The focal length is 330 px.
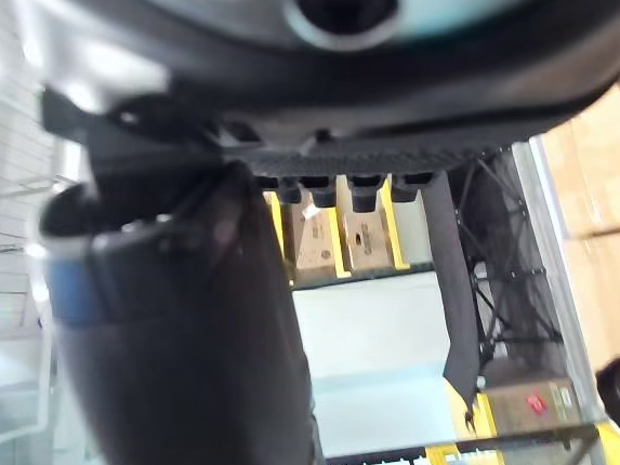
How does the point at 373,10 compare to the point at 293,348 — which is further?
the point at 293,348

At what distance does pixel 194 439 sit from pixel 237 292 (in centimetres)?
2.8

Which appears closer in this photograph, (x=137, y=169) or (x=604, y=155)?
(x=137, y=169)

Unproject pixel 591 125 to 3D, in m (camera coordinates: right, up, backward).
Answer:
(0.328, 0.124, -0.377)

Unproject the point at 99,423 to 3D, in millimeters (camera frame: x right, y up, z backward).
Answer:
(-35, -31, -55)

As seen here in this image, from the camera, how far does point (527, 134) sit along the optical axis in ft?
0.20

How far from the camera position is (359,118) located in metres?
0.05

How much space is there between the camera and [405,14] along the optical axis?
0.04 meters

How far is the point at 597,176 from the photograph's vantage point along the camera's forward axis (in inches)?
14.89

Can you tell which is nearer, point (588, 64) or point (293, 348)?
point (588, 64)

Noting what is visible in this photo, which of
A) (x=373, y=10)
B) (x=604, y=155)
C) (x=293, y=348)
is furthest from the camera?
(x=604, y=155)

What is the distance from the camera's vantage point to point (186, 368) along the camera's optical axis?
0.06 metres

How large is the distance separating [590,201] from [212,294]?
1.619 ft

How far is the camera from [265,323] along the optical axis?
0.06 m

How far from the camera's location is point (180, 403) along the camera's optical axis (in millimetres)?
56

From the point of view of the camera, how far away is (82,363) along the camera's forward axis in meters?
0.05

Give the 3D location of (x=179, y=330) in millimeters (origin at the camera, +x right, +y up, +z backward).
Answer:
(-21, -15, -52)

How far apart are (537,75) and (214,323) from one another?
0.06m

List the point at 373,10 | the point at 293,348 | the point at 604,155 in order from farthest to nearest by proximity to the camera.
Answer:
the point at 604,155, the point at 293,348, the point at 373,10

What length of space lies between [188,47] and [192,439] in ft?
0.21

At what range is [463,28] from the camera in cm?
4.3
